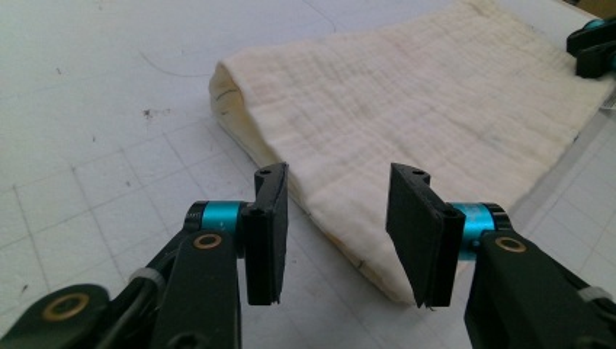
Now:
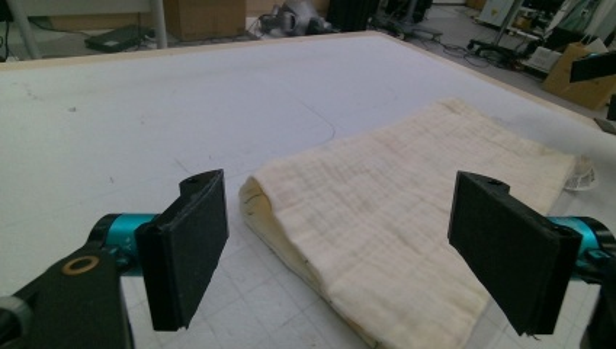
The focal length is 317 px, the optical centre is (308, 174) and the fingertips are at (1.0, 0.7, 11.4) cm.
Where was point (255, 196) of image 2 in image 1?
[228, 92]
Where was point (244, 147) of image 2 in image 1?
[224, 42]
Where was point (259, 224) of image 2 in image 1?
[234, 126]
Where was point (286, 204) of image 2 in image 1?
[264, 99]
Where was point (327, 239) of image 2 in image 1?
[312, 143]
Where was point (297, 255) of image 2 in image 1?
[273, 159]
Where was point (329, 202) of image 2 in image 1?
[318, 103]
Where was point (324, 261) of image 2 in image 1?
[306, 167]
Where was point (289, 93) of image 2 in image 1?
out of view
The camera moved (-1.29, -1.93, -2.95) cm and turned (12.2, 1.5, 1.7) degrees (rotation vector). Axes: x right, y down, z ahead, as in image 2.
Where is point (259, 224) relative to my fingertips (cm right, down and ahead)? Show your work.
In image 1: (234, 126)
Lens distortion: small
Without the rotation = (234, 126) rotated by (-12.2, -1.5, -1.7) degrees = (225, 196)
Parallax in x = 225 − 259 = -34 px
Pixels from centre = 225 − 308 = -83 px
Depth = (focal length × move right − pixels from centre × move ahead) ÷ parallax = (317 × (-1.29) − (-83) × (-2.95)) ÷ (-34) = (-408.93 − 244.85) ÷ (-34) = -653.78 ÷ (-34) = 19.2 cm
Right of the camera = (x − centre x) × depth ÷ focal length = (259 − 308) × 19.2 ÷ 317 = -3.0 cm
Down from the camera = (y − centre y) × depth ÷ focal length = (224 − 174) × 19.2 ÷ 317 = 3.0 cm
From the fingertips = (right, down, depth) − fingertips = (-3.0, 3.0, 19.2) − (1.0, 0.7, 11.4) = (-4.0, 2.3, 7.8) cm
Between the fingers? no
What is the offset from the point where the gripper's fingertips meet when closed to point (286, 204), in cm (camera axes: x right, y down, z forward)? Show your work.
In image 1: (264, 99)
Lens distortion: small
Without the rotation = (264, 99) rotated by (-12.2, -1.5, -1.7) degrees = (256, 169)
Parallax in y = 169 − 204 = -35 px
Pixels from centre = 169 − 174 = -5 px
Depth = (focal length × move down − pixels from centre × move ahead) ÷ parallax = (317 × (-1.93) − (-5) × (-2.95)) ÷ (-35) = (-611.81 − 14.75) ÷ (-35) = -626.56 ÷ (-35) = 17.9 cm
Right of the camera = (x − centre x) × depth ÷ focal length = (286 − 308) × 17.9 ÷ 317 = -1.2 cm
Down from the camera = (y − centre y) × depth ÷ focal length = (204 − 174) × 17.9 ÷ 317 = 1.7 cm
From the fingertips = (right, down, depth) − fingertips = (-1.2, 1.7, 17.9) − (1.0, 0.7, 11.4) = (-2.2, 1.0, 6.5) cm
Between the fingers? no
